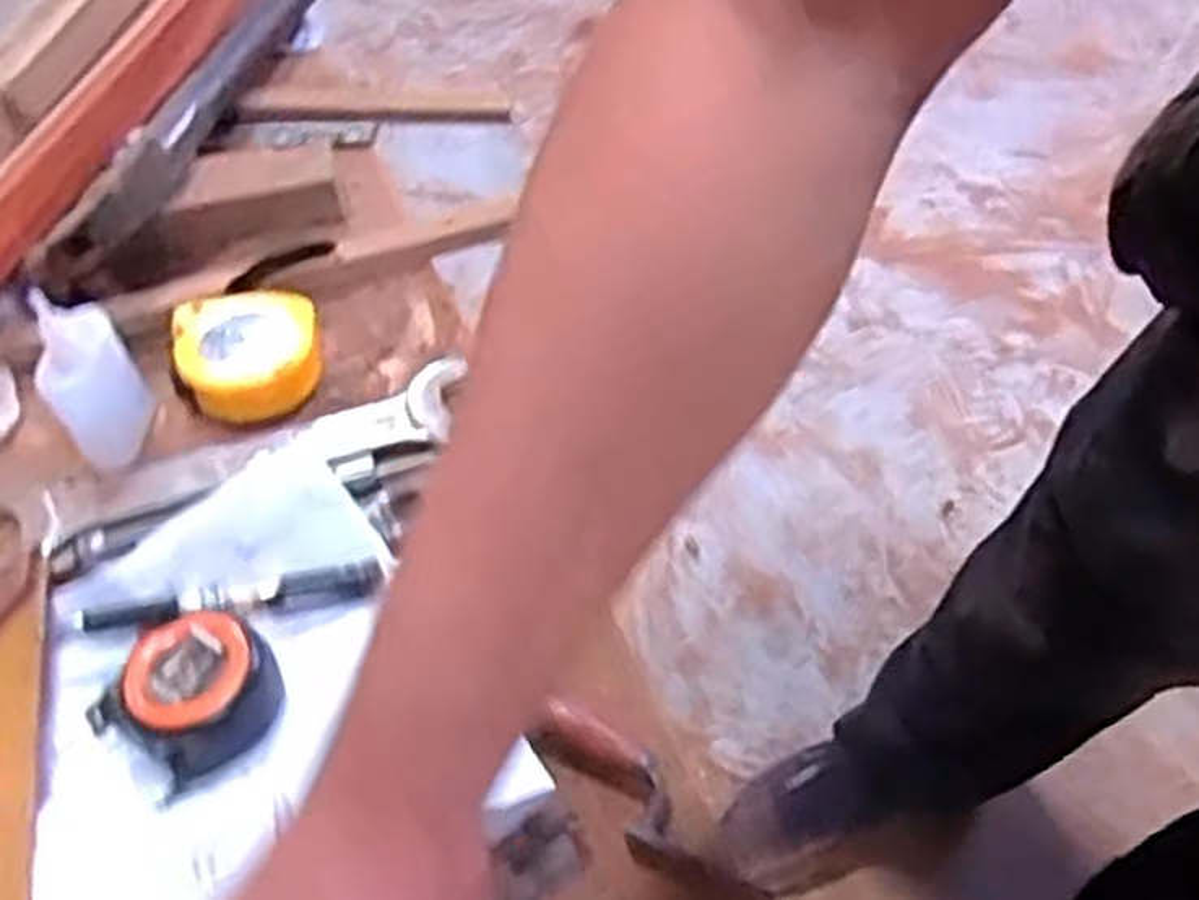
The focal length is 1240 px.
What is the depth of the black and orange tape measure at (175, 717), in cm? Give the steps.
Endpoints: (99, 736), (226, 610)
Real size ≈ 7.3 cm
Apparent size = √((226 − 99)² + (736 − 610)²) = 179 px
Distance from the camera = focal length × real size / apparent size = 1240 × 7.3 / 179 = 50.6 cm
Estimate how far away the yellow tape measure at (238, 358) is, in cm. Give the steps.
Endpoints: (171, 358), (322, 358)
Real size ≈ 7.5 cm
Apparent size = 322 − 171 = 151 px
Distance from the camera = focal length × real size / apparent size = 1240 × 7.5 / 151 = 61.6 cm
